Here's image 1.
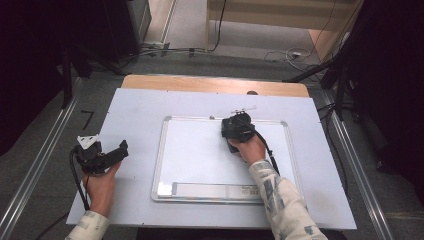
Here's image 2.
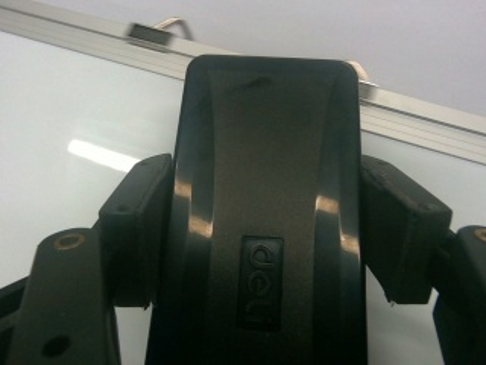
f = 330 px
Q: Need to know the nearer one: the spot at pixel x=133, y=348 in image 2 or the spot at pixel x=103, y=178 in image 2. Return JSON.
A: {"answer": "spot at pixel x=133, y=348 in image 2"}
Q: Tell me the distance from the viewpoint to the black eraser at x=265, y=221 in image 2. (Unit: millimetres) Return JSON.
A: {"answer_mm": 78}
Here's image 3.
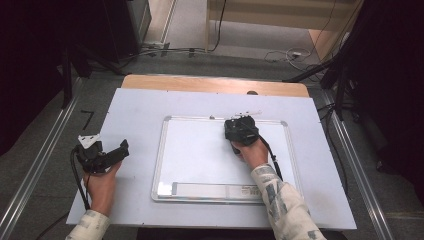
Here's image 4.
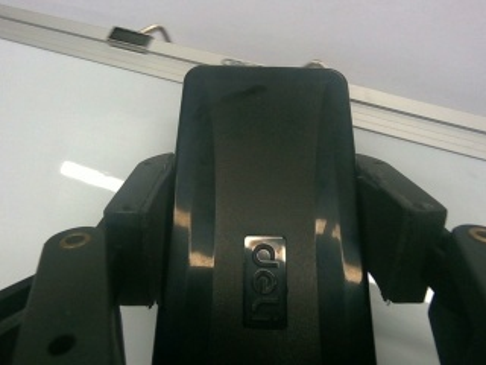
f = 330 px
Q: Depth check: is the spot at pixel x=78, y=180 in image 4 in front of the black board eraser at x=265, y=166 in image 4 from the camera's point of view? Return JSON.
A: {"answer": false}
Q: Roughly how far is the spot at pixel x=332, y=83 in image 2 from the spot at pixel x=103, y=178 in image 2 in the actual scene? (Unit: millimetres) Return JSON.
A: {"answer_mm": 85}
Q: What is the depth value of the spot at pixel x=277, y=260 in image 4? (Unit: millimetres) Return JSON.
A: {"answer_mm": 74}
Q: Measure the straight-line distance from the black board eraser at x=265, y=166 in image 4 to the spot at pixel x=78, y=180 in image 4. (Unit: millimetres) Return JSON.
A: {"answer_mm": 79}
